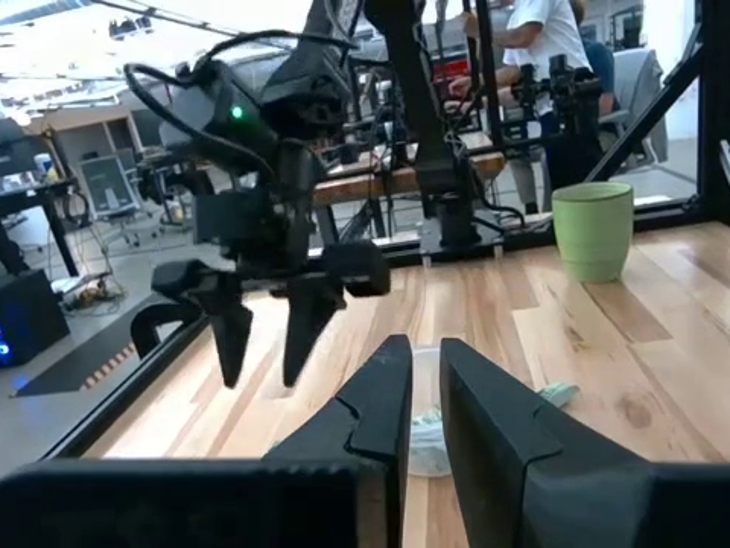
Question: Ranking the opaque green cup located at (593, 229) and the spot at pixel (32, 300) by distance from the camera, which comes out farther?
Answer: the spot at pixel (32, 300)

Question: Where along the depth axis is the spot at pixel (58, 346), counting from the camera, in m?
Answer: 3.102 m

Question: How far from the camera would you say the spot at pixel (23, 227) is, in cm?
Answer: 387.4 cm

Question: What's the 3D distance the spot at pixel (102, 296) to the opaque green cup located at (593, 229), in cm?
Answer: 382.8 cm

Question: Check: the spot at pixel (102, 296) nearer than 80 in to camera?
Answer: no

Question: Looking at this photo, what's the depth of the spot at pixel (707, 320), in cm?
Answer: 44.7 cm

